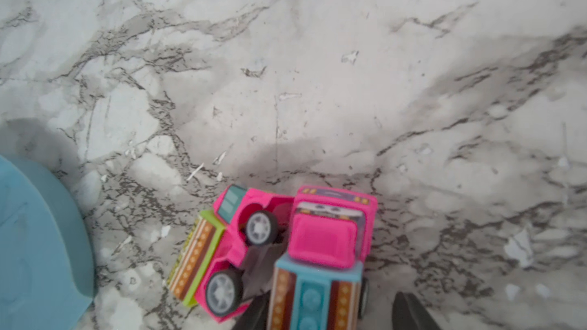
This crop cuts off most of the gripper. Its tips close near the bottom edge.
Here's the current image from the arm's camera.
From fingertips to the blue dish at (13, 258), what's the distance?
182 millimeters
